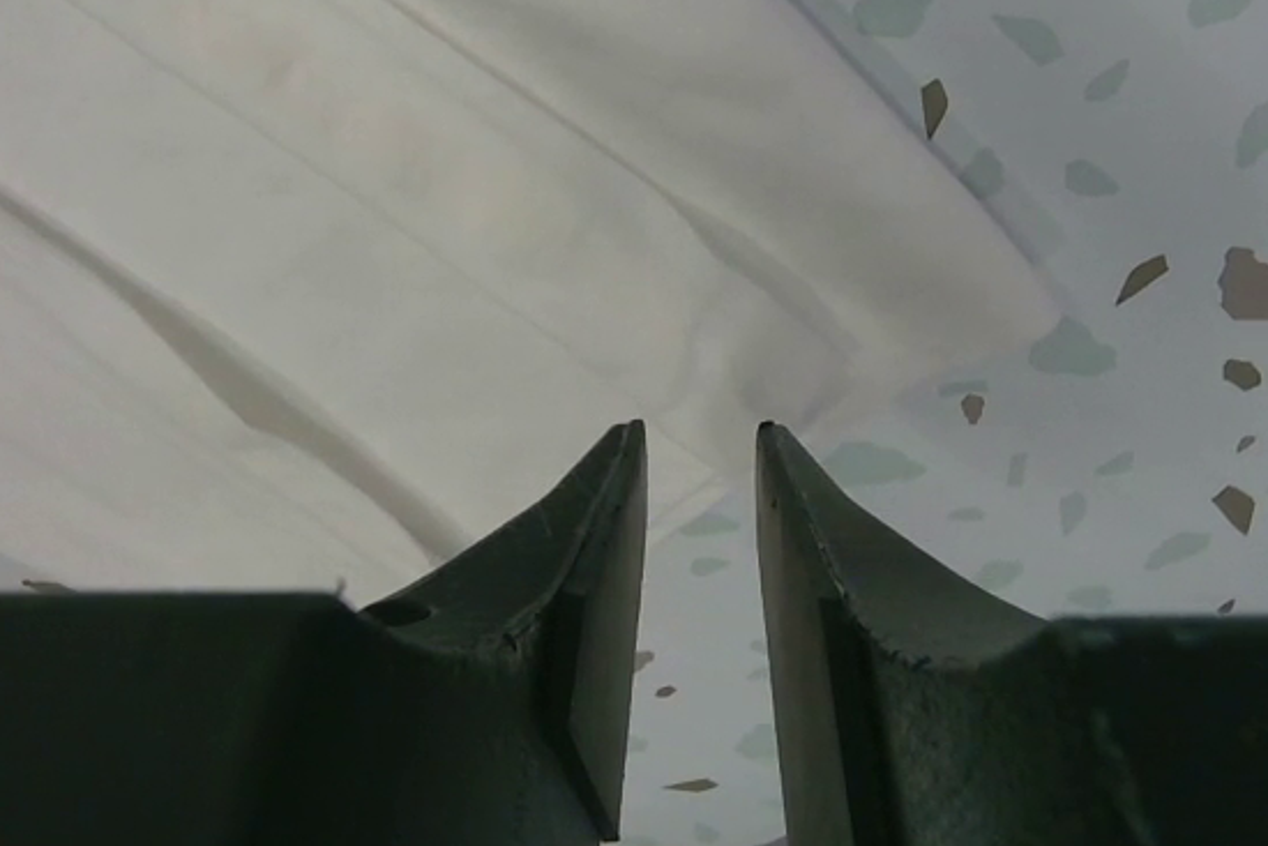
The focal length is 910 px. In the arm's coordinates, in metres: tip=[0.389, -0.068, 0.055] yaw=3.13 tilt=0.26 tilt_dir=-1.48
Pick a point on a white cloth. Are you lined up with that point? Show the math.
White cloth: pixel (397, 155)
Going straight down, the gripper lands at: (705, 291)
Offset right in the picture ~ -0.058 m
Offset up in the picture ~ 0.028 m
Picture right, in the arm's axes = (cos(yaw), sin(yaw)) = (cos(3.13), sin(3.13)) = (-1.000, 0.012)
Picture up, in the arm's axes = (-sin(yaw), cos(yaw)) = (-0.012, -1.000)
Move = offset right * picture right + offset up * picture up = -0.058 * (-1.000, 0.012) + 0.028 * (-0.012, -1.000) = (0.058, -0.029) m
Target = tip + move = (0.389, -0.068) + (0.058, -0.029) = (0.447, -0.097) m
Distance to move = sqrt(0.058**2 + (-0.029)**2) = 0.065 m
Lined up (within 0.02 m)? 0.065 >= 0.02, so no
